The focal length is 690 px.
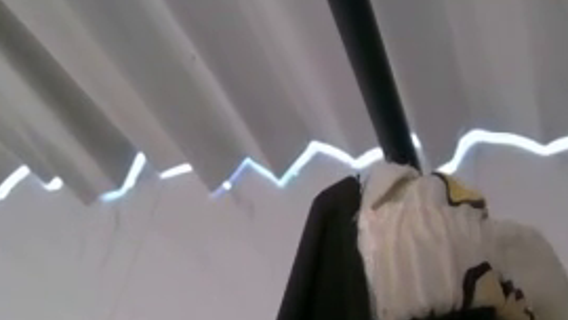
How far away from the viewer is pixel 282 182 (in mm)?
1594

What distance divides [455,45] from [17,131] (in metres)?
1.07

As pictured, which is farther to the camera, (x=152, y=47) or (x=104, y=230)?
(x=104, y=230)

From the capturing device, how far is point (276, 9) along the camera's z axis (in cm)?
131.5

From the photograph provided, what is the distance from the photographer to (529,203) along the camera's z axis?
1333 millimetres

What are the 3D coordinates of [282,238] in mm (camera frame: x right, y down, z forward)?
(0, 178, 1497)

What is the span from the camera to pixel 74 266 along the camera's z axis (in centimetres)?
167.5

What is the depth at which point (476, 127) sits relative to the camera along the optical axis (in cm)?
146.3

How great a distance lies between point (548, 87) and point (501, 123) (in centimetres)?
13.2

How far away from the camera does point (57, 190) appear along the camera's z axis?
185.5cm

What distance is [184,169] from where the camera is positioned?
1.72m

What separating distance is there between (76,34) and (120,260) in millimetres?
537

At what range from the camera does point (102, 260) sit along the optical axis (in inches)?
65.11

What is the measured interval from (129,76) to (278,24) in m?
0.35

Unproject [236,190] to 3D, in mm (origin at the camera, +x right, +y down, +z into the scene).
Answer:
(-111, 77, 1631)

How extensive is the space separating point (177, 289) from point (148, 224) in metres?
0.22

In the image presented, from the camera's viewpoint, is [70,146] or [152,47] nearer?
[152,47]

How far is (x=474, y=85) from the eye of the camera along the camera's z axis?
1.38m

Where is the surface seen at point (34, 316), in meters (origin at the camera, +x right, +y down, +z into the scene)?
(-0.597, 0.380, 1.625)

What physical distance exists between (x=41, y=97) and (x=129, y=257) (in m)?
0.42
